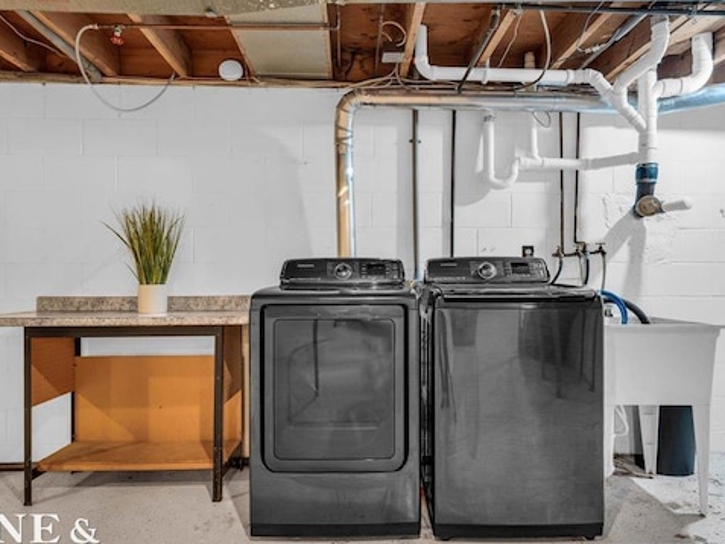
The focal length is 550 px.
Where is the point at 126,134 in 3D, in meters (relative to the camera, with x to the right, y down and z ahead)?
(-1.38, -0.80, 3.28)

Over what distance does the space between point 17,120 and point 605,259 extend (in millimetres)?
3556

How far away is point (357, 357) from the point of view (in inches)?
89.0

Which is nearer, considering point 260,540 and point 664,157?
point 260,540

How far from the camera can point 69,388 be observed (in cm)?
307

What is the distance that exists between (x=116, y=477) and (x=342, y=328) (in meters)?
1.71

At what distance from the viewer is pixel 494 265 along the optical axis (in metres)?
2.77

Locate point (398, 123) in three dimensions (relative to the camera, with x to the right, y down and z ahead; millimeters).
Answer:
(224, -896, 3331)

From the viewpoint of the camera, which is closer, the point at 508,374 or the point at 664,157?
the point at 508,374

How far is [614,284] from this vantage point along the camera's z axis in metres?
3.31

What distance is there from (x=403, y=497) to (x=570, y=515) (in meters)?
0.69

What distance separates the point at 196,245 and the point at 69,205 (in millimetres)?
761

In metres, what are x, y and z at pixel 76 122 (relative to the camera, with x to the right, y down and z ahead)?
(-1.66, -0.87, 3.27)

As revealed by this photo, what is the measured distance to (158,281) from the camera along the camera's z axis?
2.83 meters

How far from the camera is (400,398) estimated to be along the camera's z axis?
7.39ft

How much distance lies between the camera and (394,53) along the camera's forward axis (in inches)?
120

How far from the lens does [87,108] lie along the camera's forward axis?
327 cm

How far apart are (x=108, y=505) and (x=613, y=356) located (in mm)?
2493

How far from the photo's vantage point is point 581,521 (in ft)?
7.18

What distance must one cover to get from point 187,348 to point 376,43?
6.78 ft
